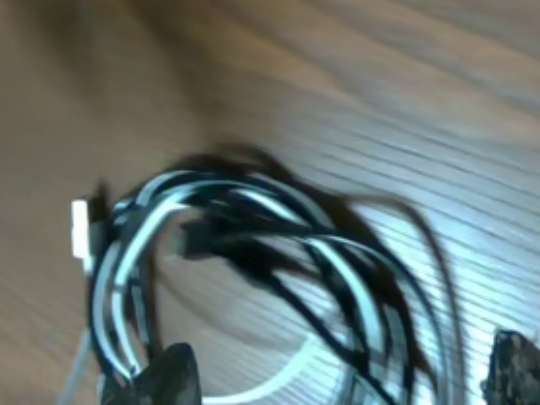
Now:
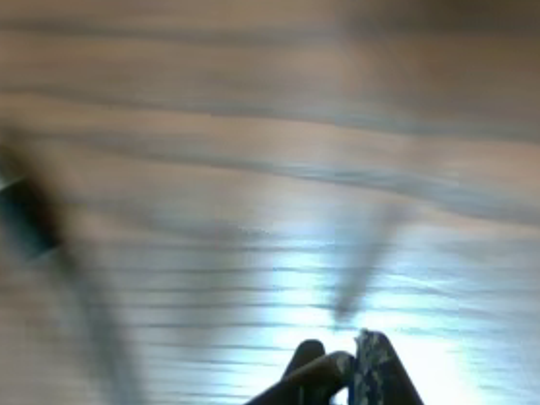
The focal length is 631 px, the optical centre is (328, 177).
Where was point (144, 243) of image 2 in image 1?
[344, 105]
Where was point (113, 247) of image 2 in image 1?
[319, 100]
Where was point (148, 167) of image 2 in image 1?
[368, 45]
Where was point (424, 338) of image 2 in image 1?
out of view
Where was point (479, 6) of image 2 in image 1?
out of view
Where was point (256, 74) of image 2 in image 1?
out of view
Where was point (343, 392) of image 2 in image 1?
on the gripper
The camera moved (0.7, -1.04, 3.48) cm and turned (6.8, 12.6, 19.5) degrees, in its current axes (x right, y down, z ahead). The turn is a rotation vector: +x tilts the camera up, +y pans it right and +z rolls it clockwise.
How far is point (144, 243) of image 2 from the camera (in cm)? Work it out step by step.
Same point in image 1: (344, 105)
Lens distortion: small
Corrected for the turn = (344, 105) rotated by (-6.8, -12.6, -19.5) degrees = (194, 201)
Parallax in x = 194 - 144 = 50 px
Pixels from centre = 194 - 328 = -134 px
Depth = (focal length · move right - pixels from centre · move ahead) / parallax = (631 · 0.7 - (-134) · 3.48) / 50 = (441.7 - (-466.32)) / 50 = 908.02 / 50 = 18.2 cm
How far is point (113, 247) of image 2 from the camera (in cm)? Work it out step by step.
Same point in image 1: (319, 100)
Lens distortion: small
Corrected for the turn = (319, 100) rotated by (-6.8, -12.6, -19.5) degrees = (167, 204)
Parallax in x = 167 - 113 = 54 px
Pixels from centre = 167 - 328 = -161 px
Depth = (focal length · move right - pixels from centre · move ahead) / parallax = (631 · 0.7 - (-161) · 3.48) / 54 = (441.7 - (-560.28)) / 54 = 1001.98 / 54 = 18.6 cm
